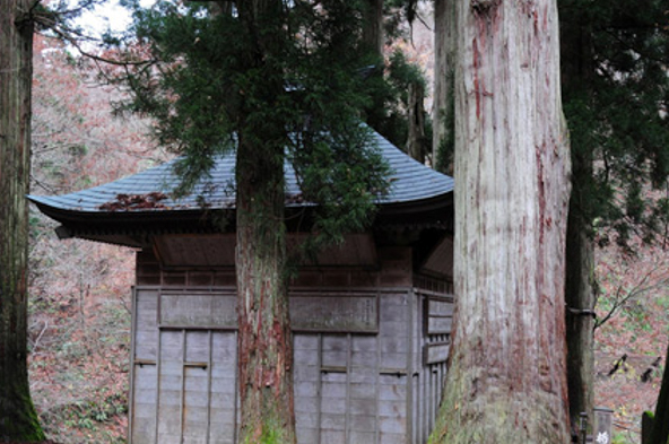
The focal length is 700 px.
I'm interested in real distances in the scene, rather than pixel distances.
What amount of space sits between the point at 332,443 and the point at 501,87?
462cm

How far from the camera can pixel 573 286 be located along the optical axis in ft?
38.1

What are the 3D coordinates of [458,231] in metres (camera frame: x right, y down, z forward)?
(1.12, 0.08, 6.32)

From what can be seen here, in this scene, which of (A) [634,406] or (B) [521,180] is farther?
(A) [634,406]

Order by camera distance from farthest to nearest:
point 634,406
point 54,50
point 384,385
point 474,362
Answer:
point 634,406 > point 54,50 > point 384,385 > point 474,362

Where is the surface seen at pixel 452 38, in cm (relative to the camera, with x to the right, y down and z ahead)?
(215, -333, 1286)

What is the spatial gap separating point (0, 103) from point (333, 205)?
18.1 ft

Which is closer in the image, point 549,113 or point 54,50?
point 549,113

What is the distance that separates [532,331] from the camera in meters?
5.81

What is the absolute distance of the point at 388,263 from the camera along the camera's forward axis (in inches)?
331

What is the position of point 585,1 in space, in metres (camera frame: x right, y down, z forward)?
(3.37, -2.95, 9.49)

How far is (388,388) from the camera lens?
324 inches

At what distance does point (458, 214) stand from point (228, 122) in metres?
2.30

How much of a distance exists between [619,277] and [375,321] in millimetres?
16679

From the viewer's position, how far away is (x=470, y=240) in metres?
6.16

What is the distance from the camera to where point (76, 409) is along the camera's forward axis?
1543cm

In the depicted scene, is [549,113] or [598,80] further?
[598,80]

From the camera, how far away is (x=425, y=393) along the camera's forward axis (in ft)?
28.8

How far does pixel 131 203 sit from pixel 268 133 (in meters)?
2.71

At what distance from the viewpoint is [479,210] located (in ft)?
20.1

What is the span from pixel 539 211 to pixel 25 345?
7138 mm

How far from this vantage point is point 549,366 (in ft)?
19.0

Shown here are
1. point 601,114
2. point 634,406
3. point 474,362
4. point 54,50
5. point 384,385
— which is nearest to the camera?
point 474,362
